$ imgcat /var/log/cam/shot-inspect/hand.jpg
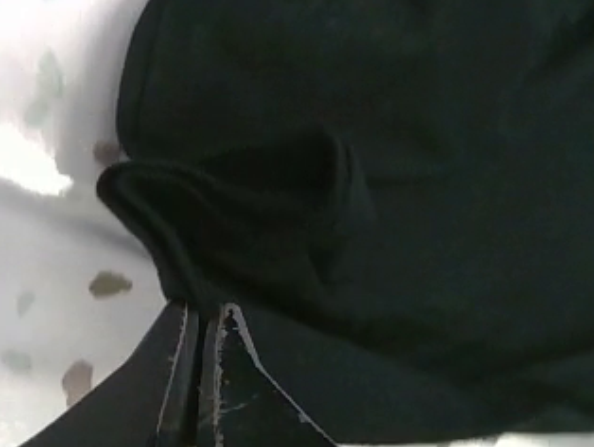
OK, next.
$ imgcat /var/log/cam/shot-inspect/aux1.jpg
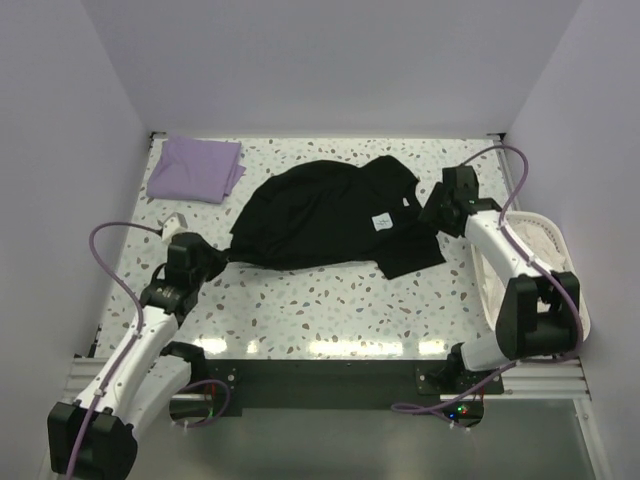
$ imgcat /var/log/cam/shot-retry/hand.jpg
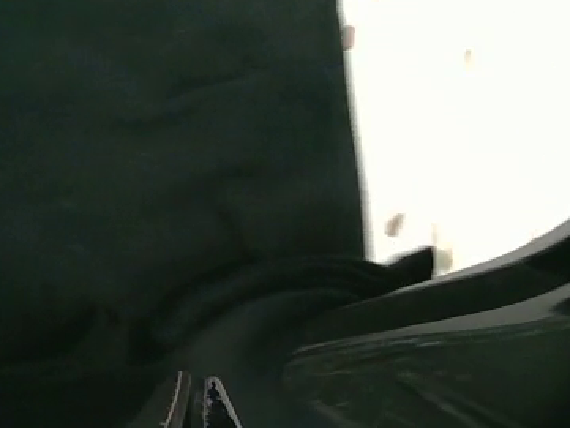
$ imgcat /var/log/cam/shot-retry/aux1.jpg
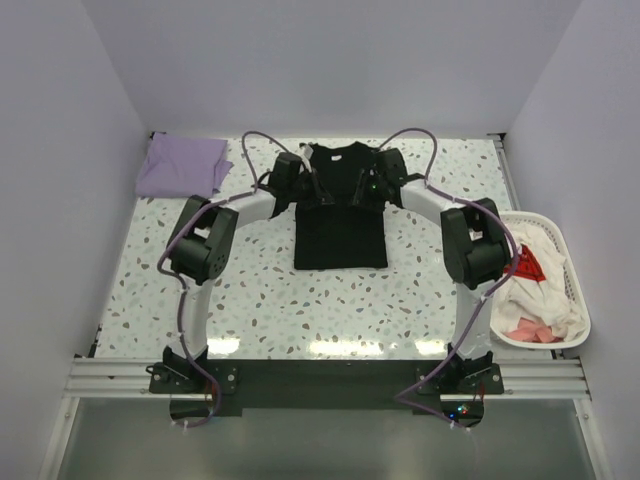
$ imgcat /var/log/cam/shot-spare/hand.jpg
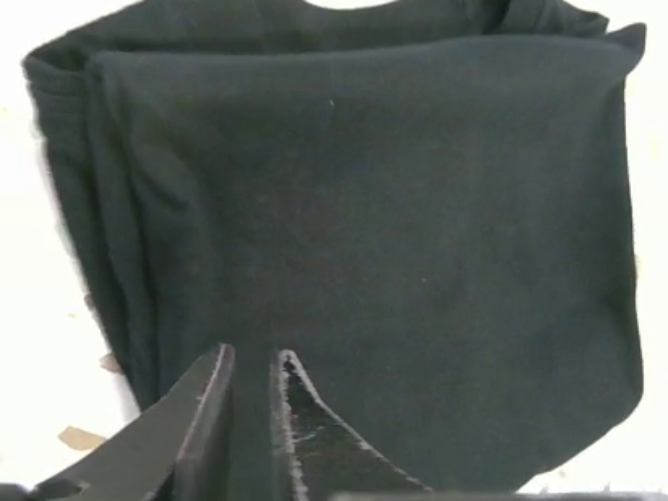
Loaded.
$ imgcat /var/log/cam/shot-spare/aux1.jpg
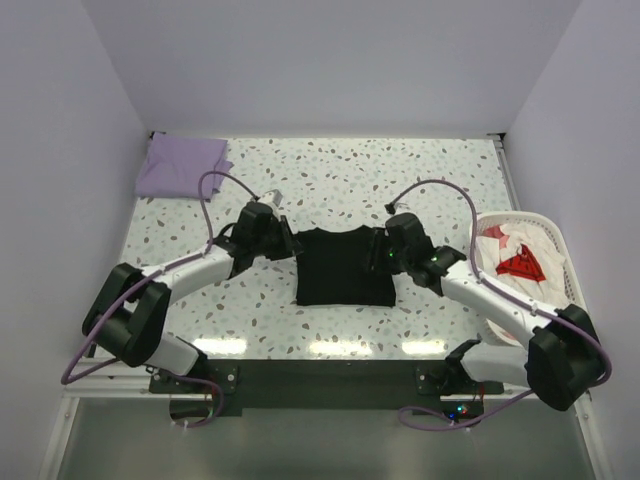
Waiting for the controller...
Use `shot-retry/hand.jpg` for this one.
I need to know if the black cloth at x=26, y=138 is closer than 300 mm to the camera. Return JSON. {"value": true}
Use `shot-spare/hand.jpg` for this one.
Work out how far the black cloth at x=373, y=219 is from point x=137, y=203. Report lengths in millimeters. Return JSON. {"value_mm": 87}
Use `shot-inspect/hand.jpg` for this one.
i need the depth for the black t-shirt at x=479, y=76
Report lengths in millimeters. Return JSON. {"value_mm": 321}
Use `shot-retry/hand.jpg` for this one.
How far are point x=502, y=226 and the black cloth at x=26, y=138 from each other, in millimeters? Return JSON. {"value_mm": 311}
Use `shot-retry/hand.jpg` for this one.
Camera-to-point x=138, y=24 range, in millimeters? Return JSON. {"value_mm": 175}
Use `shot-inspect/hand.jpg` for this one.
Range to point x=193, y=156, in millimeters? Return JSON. {"value_mm": 257}
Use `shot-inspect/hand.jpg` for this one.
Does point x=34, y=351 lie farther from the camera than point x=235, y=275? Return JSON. {"value": false}
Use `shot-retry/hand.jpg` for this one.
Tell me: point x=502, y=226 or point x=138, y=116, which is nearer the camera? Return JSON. {"value": "point x=138, y=116"}
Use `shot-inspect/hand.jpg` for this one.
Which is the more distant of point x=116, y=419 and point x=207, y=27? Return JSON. {"value": "point x=207, y=27"}
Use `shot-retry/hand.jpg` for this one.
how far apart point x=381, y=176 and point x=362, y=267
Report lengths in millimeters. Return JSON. {"value_mm": 72}
